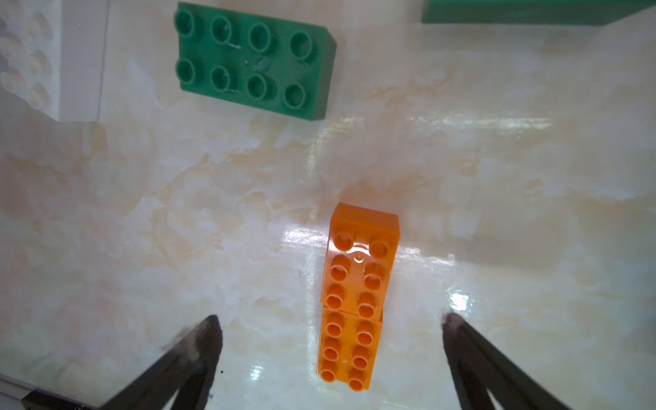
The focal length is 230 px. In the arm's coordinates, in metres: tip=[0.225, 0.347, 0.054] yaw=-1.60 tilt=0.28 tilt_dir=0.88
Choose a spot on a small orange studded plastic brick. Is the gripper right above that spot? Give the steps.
Small orange studded plastic brick: at (363, 236)
Going straight down, the gripper lands at: (338, 298)
Offset right in the image ≈ 0.010 m
Offset up in the image ≈ 0.031 m
Image right, in the arm's axes = (cos(yaw), sin(yaw)) = (cos(-1.60), sin(-1.60)) = (-0.029, -1.000)
Image up, in the arm's axes = (-sin(yaw), cos(yaw)) = (1.000, -0.029)
Move = offset right × image right + offset up × image up = 0.010 × (-0.029, -1.000) + 0.031 × (1.000, -0.029) = (0.031, -0.011) m
New position = tip + move = (0.225, 0.347) + (0.031, -0.011) = (0.256, 0.336) m
Length of the move = √(0.031² + (-0.011)²) = 0.033 m
Lined up (within 0.02 m)? 0.033 ≥ 0.02, so no
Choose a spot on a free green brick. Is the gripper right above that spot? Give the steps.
Free green brick: at (258, 62)
Going straight down, the gripper lands at: (338, 298)
Offset right in the image ≈ -0.036 m
Offset up in the image ≈ 0.099 m
Image right, in the arm's axes = (cos(yaw), sin(yaw)) = (cos(-1.60), sin(-1.60)) = (-0.029, -1.000)
Image up, in the arm's axes = (-sin(yaw), cos(yaw)) = (1.000, -0.029)
Move = offset right × image right + offset up × image up = -0.036 × (-0.029, -1.000) + 0.099 × (1.000, -0.029) = (0.100, 0.033) m
New position = tip + move = (0.225, 0.347) + (0.100, 0.033) = (0.325, 0.380) m
Length of the move = √(0.100² + 0.033²) = 0.105 m
Lined up (within 0.02 m)? 0.105 ≥ 0.02, so no
